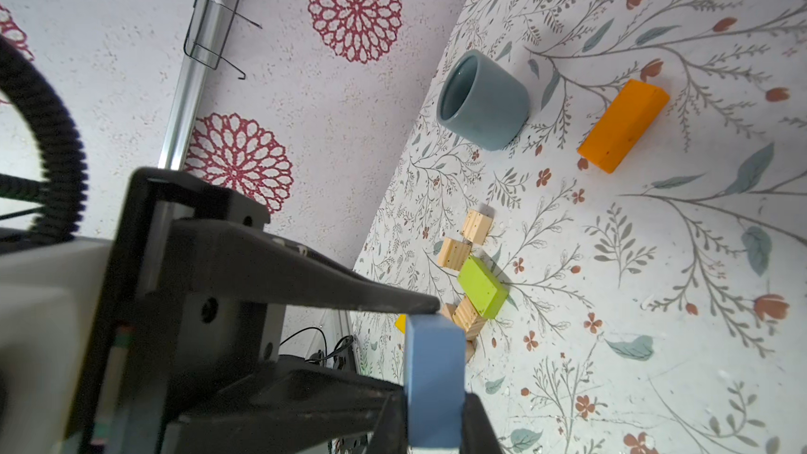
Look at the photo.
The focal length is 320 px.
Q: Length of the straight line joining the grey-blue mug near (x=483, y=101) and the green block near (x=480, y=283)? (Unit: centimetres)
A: That's roughly 16.5 centimetres.
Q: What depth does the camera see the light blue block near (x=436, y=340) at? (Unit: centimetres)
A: Close to 8.5 centimetres.
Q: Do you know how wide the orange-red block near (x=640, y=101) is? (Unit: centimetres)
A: The orange-red block near (x=640, y=101): about 3.0 centimetres.
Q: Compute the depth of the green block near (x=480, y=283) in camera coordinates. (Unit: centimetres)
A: It's 30.3 centimetres away.
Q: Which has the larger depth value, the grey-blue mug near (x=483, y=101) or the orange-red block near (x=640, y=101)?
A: It's the grey-blue mug.
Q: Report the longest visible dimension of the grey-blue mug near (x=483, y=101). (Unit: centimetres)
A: My estimate is 10.0 centimetres.
